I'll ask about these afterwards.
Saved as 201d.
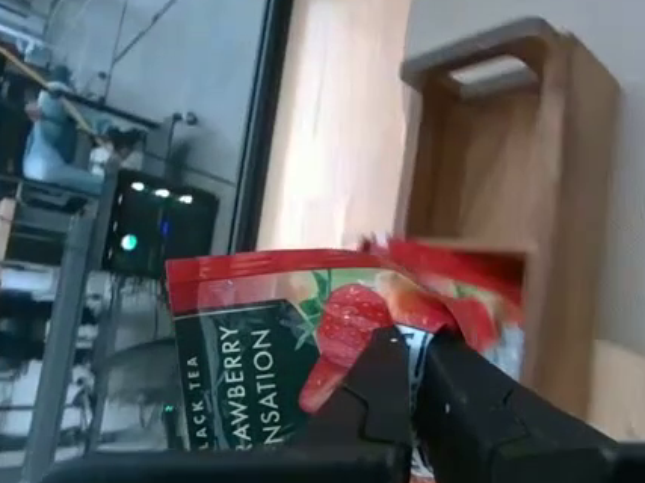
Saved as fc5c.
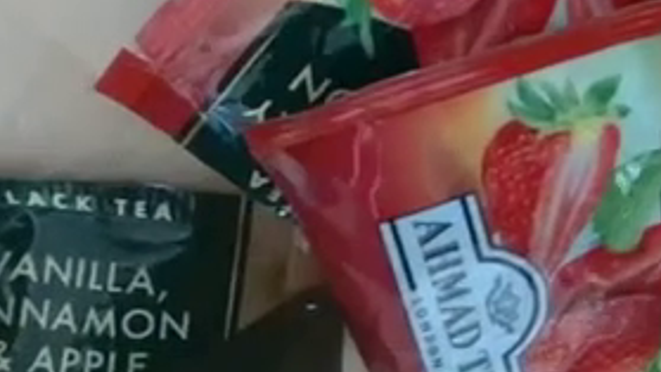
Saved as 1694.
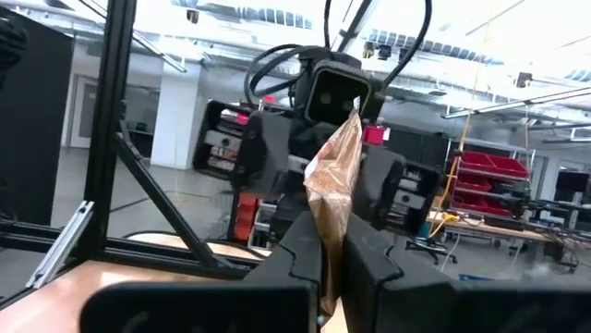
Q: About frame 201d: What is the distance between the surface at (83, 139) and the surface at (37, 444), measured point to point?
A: approx. 4.8 ft
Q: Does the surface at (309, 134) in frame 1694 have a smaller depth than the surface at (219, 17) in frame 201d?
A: yep
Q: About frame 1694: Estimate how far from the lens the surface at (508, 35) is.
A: approx. 10.4 ft
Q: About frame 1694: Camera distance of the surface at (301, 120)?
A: approx. 0.8 ft
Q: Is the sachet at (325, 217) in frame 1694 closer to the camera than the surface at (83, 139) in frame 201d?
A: yep
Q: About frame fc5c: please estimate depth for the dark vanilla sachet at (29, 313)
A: approx. 0.3 ft
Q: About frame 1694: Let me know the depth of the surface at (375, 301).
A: approx. 0.2 ft
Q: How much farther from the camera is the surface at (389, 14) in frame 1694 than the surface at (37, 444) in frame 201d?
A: 2.2 ft
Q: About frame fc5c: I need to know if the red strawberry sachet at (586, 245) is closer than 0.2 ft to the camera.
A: nope
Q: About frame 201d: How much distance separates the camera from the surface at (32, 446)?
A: approx. 7.3 ft
